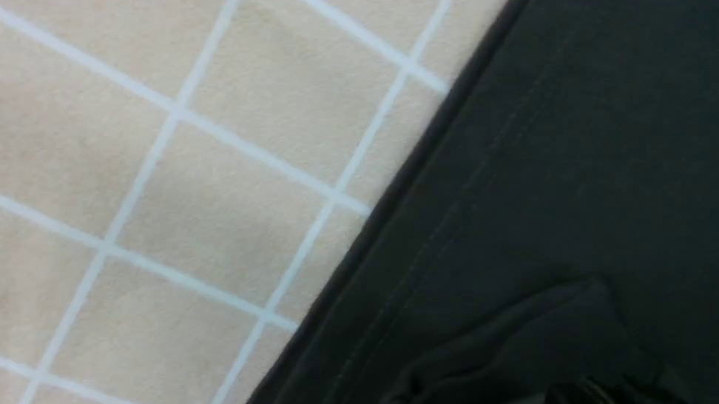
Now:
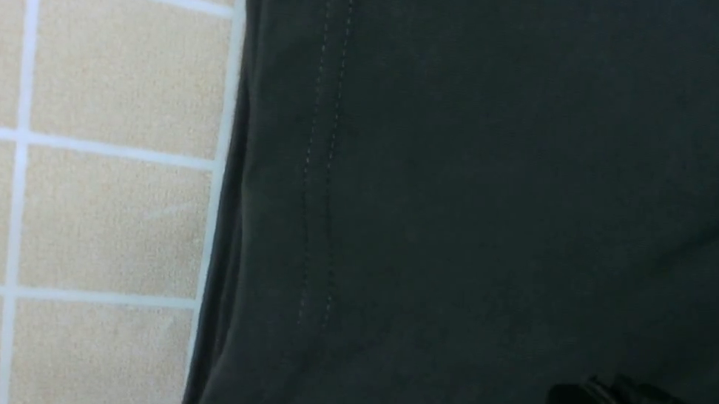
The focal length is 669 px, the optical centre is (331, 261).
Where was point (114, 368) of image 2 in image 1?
out of view
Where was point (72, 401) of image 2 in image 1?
out of view
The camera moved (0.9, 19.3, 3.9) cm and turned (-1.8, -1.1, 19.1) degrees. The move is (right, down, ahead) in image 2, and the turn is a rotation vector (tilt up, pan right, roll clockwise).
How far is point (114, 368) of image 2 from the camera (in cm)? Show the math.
Same point in image 1: out of view, so can't triangulate
Estimated depth ~ 18.4 cm
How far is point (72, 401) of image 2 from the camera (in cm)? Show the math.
Same point in image 1: out of view, so can't triangulate
Estimated depth ~ 18.2 cm
